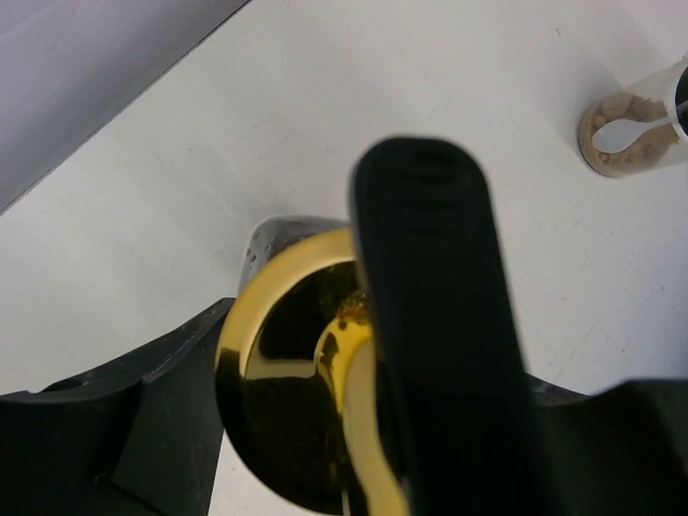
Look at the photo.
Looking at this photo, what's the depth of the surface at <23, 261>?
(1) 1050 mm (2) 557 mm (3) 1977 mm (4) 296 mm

4

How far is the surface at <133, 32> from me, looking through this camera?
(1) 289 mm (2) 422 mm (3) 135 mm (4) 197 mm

1

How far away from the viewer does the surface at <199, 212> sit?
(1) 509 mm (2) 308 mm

2

